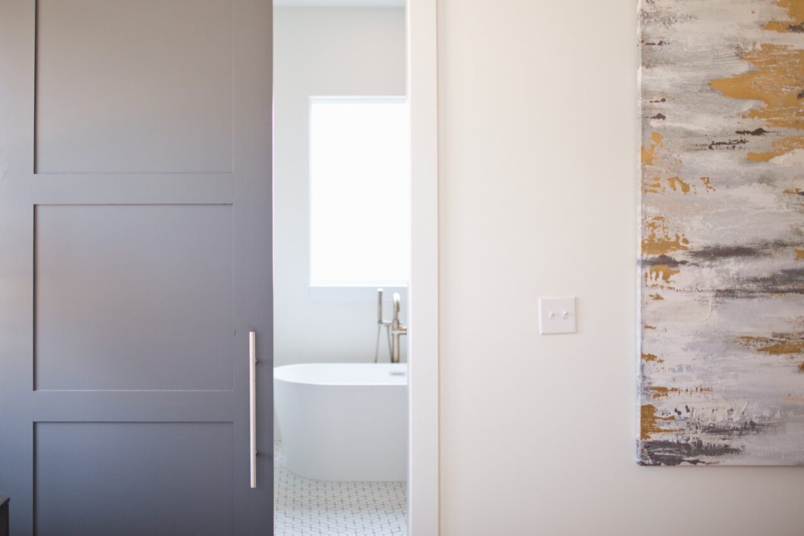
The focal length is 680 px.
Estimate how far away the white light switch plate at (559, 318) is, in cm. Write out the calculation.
Edge pixels: (538, 316), (576, 316)
Real size ≈ 11.5 cm
Size in pixels = 576 - 538 = 38 px
Distance from the camera = focal length × real size / size in pixels = 680 × 11.5 / 38 = 205.8 cm
